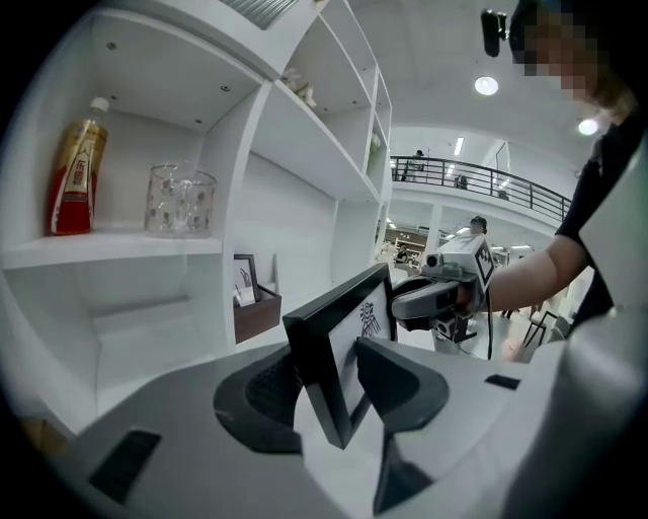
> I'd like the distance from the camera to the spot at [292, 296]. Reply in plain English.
Estimated at 0.620 m.
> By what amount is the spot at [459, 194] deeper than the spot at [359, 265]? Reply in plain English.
It's 2.038 m deeper.
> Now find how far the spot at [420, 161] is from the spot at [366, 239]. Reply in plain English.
About 4.502 m.
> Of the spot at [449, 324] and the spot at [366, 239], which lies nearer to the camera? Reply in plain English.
Closer: the spot at [449, 324]
